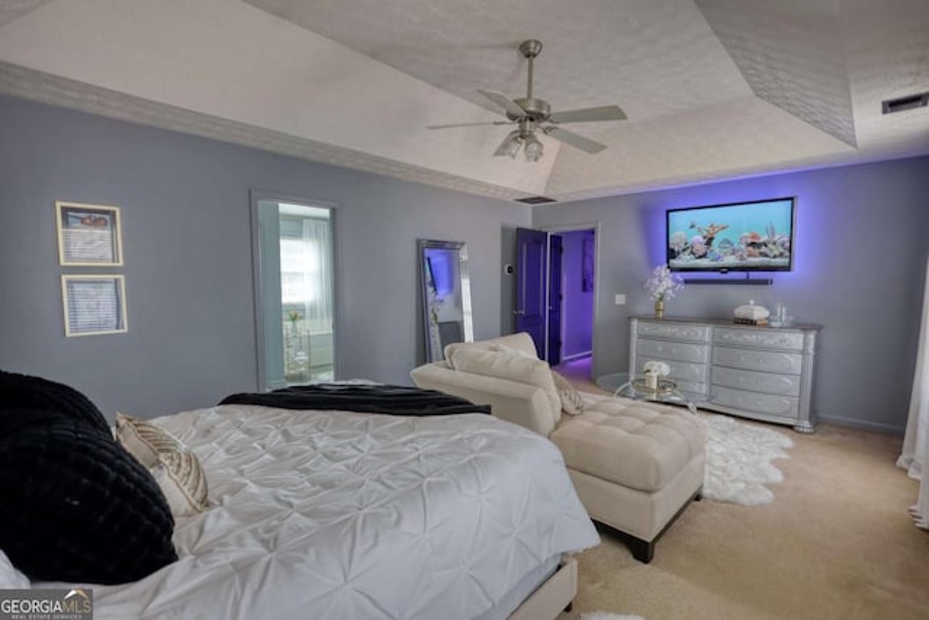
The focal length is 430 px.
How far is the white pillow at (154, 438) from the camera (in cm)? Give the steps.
Edges: (117, 413), (169, 453)
Actual size ≈ 22.3 cm
Size in pixels = √((169 − 117)² + (453 − 413)²) = 66 px
Distance = focal length × actual size / size in pixels = 430 × 22.3 / 66 = 145.3 cm
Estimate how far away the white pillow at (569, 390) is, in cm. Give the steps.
Edges: (557, 371), (569, 415)
Actual size ≈ 29.3 cm
Size in pixels = √((569 − 557)² + (415 − 371)²) = 46 px
Distance = focal length × actual size / size in pixels = 430 × 29.3 / 46 = 273.9 cm
